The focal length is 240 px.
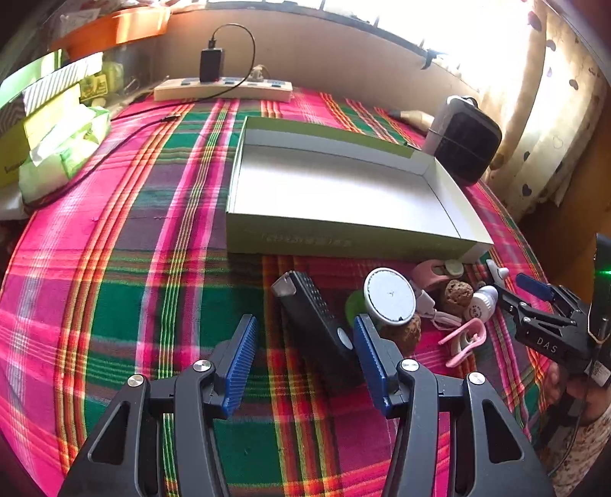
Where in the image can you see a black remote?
(313, 314)

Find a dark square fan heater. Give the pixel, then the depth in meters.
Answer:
(466,142), 0.252 meters

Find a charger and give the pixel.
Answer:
(211,65)

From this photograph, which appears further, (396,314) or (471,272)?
(471,272)

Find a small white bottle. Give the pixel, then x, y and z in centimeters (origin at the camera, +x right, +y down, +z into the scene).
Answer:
(483, 304), at (13.9, 3.4, 14.3)

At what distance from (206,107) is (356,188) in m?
0.263

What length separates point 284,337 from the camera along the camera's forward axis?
0.124 metres

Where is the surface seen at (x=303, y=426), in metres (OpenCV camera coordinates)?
(-0.001, 0.084, 0.098)

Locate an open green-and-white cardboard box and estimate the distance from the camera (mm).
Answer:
(450, 184), 229 mm

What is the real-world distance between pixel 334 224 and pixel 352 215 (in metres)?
0.066

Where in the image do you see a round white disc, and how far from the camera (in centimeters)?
(389, 296), 11.8 centimeters

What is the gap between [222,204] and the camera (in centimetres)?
16.8

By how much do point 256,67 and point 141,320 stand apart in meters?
0.441

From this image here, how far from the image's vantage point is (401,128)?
414 mm

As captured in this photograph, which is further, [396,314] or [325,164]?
[325,164]

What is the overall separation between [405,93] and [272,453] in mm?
728

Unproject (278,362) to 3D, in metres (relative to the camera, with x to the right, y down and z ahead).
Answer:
(-0.014, 0.054, 0.115)

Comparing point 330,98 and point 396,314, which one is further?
point 330,98

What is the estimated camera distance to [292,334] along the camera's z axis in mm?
126

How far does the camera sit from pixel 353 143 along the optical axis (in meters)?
0.233

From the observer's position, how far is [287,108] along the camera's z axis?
1.044 ft

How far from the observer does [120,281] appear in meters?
0.115

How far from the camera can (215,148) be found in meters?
0.209
